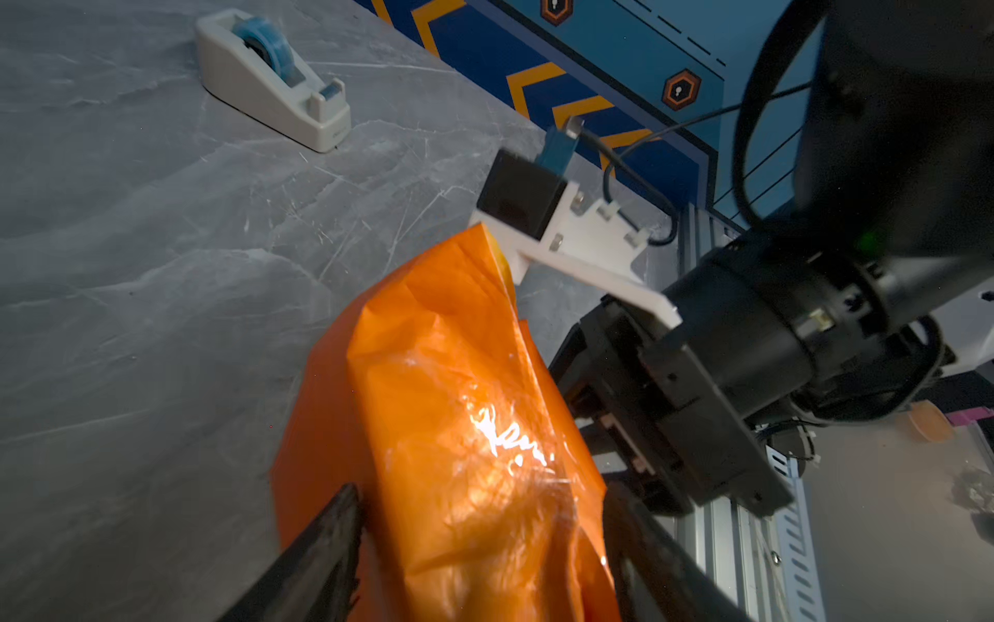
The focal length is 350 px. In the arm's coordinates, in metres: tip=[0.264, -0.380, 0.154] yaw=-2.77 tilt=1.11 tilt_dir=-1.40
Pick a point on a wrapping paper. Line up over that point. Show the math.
Wrapping paper: pixel (457, 430)
Spot straight below the gripper: (487, 501)
Offset right in the image ≈ -0.013 m
Offset up in the image ≈ 0.015 m
Image right, in the arm's axes = (cos(yaw), sin(yaw)) = (cos(-2.77), sin(-2.77)) = (-0.932, -0.363)
Image up, in the arm's axes = (-sin(yaw), cos(yaw)) = (0.363, -0.932)
Move = offset right * image right + offset up * image up = -0.013 * (-0.932, -0.363) + 0.015 * (0.363, -0.932) = (0.018, -0.009) m
New position = tip + move = (0.264, -0.380) + (0.018, -0.009) = (0.282, -0.389) m
Distance to move = sqrt(0.018^2 + (-0.009)^2) = 0.02012 m
Already lined up (within 0.02 m)? 0.02012 >= 0.02, so no
